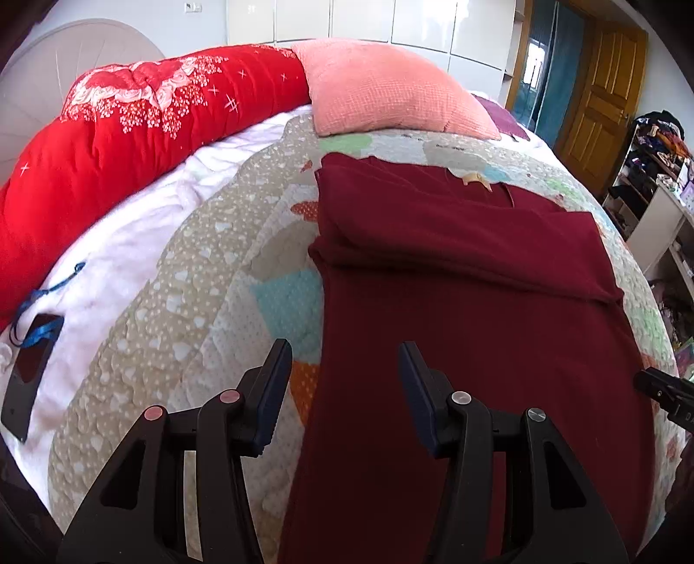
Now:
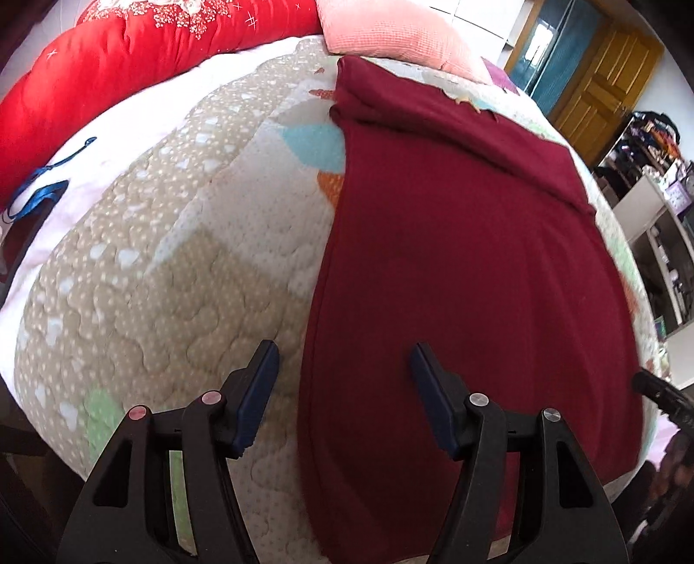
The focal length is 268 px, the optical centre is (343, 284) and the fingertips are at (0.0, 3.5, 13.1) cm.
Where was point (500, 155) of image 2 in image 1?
[515, 272]
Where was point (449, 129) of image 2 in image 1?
[453, 261]
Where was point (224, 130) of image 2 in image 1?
[194, 291]
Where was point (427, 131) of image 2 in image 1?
[426, 269]
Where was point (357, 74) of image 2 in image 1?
[336, 194]
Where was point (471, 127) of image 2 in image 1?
[479, 239]
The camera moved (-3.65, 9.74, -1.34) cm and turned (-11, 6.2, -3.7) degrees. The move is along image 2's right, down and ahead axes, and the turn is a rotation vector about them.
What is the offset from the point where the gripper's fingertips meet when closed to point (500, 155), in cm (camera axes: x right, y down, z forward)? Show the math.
Same point in image 1: (515, 272)
Lens distortion: too large to triangulate
Estimated depth ≈ 22.5 cm
Right of the camera ≈ 16.8 cm
Down from the camera ≈ -13.8 cm
From the fingertips = (right, down, depth) - fingertips = (16.8, -13.8, 22.5) - (0.0, 3.5, 13.1) = (16.8, -17.3, 9.4) cm
Between the fingers? no
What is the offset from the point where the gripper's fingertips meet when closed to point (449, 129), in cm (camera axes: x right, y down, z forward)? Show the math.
Same point in image 1: (453, 261)
Lens distortion: too large to triangulate
Estimated depth ≈ 21.5 cm
Right of the camera ≈ 10.4 cm
Down from the camera ≈ -15.1 cm
From the fingertips = (right, down, depth) - fingertips = (10.4, -15.1, 21.5) - (0.0, 3.5, 13.1) = (10.4, -18.6, 8.4) cm
Between the fingers? no
